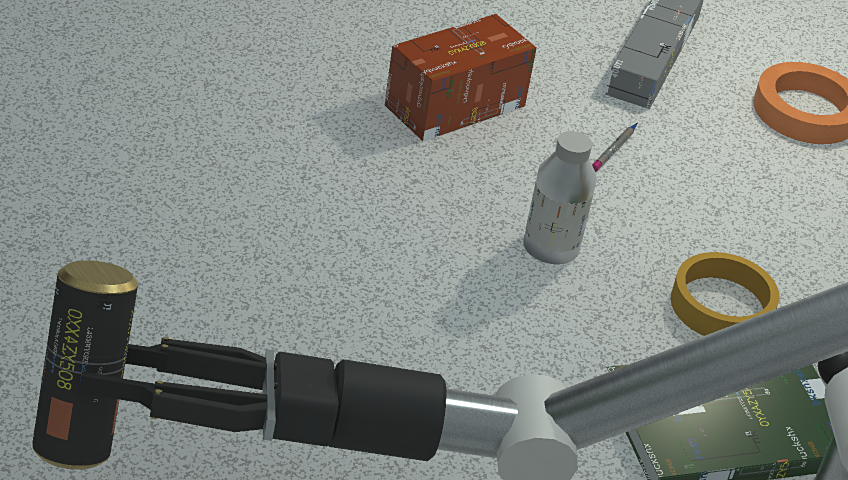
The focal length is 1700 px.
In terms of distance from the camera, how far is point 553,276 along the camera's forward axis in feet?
4.960

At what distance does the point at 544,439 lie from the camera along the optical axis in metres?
1.156

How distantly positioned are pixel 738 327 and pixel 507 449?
0.579 ft

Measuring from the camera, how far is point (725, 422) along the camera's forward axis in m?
1.372

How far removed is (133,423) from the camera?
1.319 m

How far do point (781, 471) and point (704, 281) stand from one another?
233 millimetres

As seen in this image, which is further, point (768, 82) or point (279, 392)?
point (768, 82)

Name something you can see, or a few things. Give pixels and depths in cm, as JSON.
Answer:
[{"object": "pen", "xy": [613, 147], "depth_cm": 165.5}]

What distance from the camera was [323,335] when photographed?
141.9 cm

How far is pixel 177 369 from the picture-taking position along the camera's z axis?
1187 millimetres

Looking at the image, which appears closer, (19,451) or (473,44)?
(19,451)

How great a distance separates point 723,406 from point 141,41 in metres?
0.701

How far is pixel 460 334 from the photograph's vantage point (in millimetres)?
1440

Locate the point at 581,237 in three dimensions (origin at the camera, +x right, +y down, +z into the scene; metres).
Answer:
(0.140, -0.002, 1.520)

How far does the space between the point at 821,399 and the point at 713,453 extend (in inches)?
4.84

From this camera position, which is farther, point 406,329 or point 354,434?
point 406,329

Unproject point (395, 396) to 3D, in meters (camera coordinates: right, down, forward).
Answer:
(-0.019, 0.106, 1.154)

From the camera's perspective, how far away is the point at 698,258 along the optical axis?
1.518 meters
